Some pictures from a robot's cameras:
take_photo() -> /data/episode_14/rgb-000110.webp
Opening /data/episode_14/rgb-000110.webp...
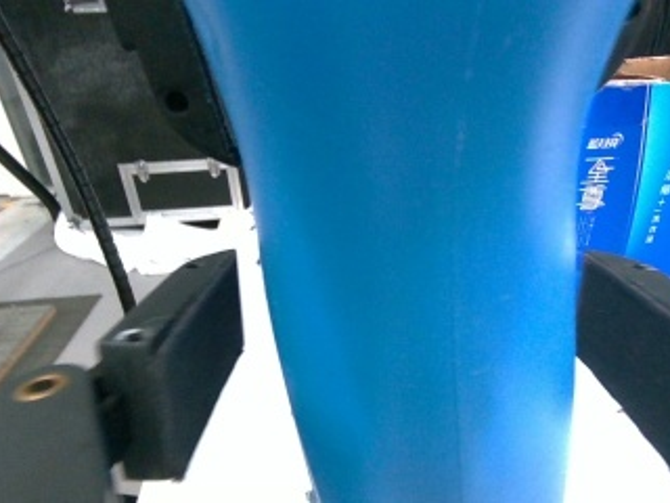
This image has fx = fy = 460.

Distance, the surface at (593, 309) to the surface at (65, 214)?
approximately 7.8 ft
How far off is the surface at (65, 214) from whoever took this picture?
approximately 6.9 ft
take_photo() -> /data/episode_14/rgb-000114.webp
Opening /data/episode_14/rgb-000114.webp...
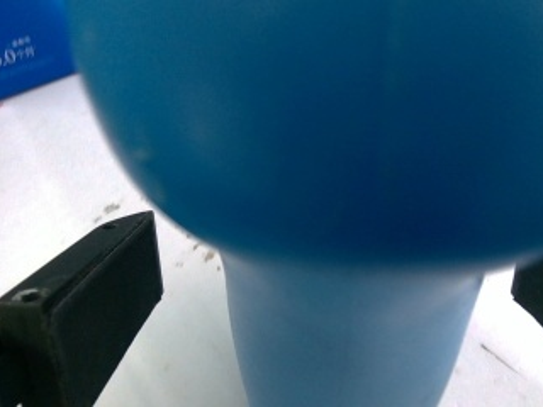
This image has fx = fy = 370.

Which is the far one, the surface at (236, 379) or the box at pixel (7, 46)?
the box at pixel (7, 46)
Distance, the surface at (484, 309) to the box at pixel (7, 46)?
approximately 1.3 ft
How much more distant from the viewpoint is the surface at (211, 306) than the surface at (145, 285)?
approximately 0.3 ft
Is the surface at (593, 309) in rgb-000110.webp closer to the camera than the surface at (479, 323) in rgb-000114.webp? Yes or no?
yes
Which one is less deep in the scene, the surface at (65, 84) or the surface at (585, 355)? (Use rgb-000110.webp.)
the surface at (585, 355)
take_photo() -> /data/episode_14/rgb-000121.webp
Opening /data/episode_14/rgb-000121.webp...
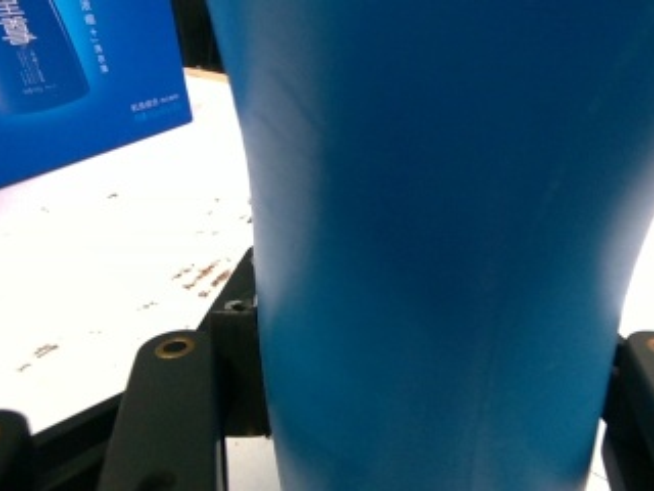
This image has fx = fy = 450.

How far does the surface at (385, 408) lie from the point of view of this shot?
approximately 0.2 ft
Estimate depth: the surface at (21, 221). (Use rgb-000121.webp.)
approximately 0.9 ft
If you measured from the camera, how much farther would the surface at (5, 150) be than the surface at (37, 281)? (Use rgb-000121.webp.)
approximately 0.3 ft
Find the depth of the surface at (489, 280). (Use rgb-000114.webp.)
approximately 0.5 ft
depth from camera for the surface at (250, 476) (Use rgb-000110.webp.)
approximately 0.8 ft
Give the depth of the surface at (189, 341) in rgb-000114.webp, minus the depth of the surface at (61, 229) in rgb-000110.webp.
-6.3 ft
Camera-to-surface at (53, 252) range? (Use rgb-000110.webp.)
approximately 6.7 ft
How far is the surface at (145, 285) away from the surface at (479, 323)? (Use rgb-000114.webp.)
approximately 0.5 ft
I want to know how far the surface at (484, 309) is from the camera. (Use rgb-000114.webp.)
approximately 0.5 ft
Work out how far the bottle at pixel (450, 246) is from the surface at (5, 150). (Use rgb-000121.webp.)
approximately 1.2 ft
